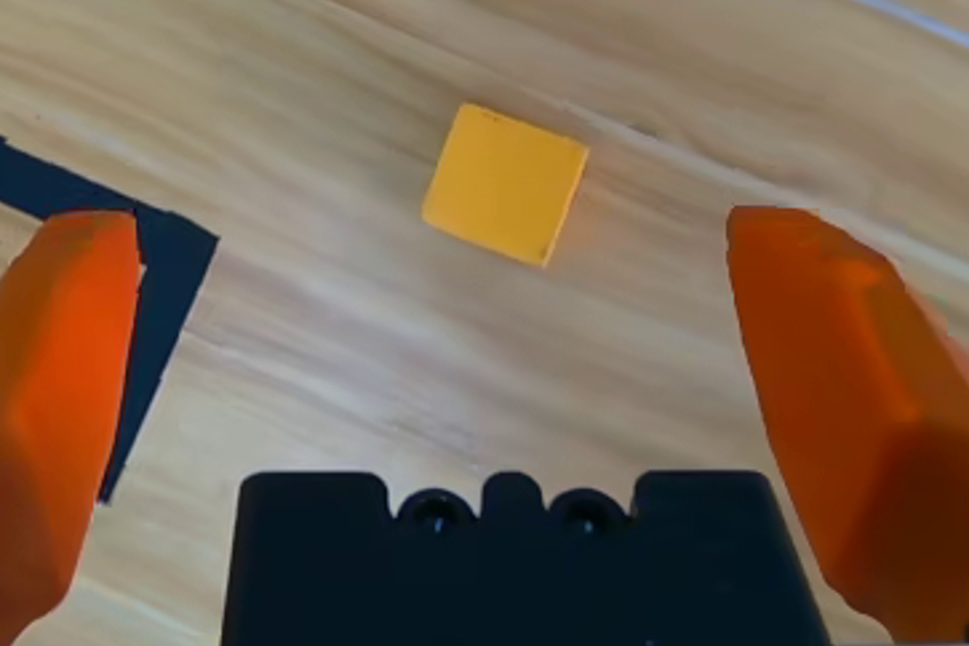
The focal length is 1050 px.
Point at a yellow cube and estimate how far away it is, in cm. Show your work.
Position in the image: (505, 182)
Edges: (439, 160), (569, 209)
Apparent size = sqrt((569 - 439)**2 + (209 - 160)**2) = 139 px
Actual size ~ 4.1 cm
Depth = focal length * actual size / apparent size = 1050 * 4.1 / 139 = 31.0 cm
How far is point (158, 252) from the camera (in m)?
0.359
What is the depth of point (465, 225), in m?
0.311
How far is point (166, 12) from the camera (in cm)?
35.6
